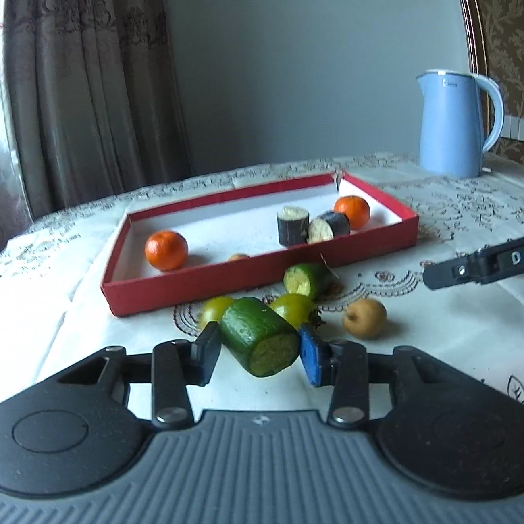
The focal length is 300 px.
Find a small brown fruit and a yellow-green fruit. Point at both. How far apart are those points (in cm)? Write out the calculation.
Small brown fruit: pixel (364, 317), depth ≈ 18.8 cm
Yellow-green fruit: pixel (214, 308), depth ≈ 19.7 cm
Gap in the image plane ≈ 10.0 cm
Depth gap = 19.7 − 18.8 = 0.9 cm
Distance = √(gap in the image plane² + depth gap²) = √(10.0² + 0.9²) = 10.0 cm
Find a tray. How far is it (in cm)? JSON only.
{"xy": [223, 224], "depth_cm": 38.5}
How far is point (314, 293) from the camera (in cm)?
22.9
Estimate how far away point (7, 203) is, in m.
0.556
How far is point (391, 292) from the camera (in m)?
0.235
